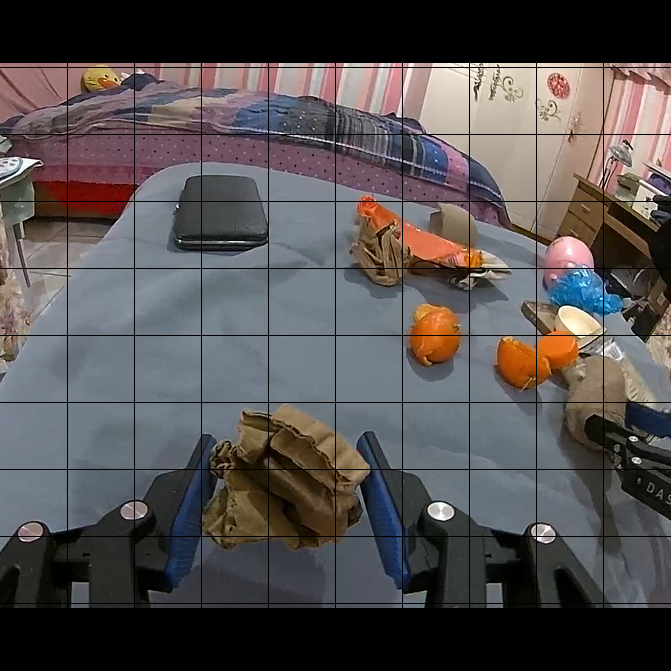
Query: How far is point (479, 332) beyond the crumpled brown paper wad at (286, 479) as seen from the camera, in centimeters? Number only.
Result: 18.7
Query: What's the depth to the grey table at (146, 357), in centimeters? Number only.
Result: 17.4
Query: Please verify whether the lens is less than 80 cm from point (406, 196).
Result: No
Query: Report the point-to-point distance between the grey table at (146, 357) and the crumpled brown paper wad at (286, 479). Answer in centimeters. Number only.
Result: 12.1
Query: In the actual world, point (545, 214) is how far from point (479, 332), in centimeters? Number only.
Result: 300.5
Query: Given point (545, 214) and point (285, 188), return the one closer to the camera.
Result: point (285, 188)
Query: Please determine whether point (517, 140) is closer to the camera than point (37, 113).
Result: No
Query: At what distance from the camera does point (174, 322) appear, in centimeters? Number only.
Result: 19.7
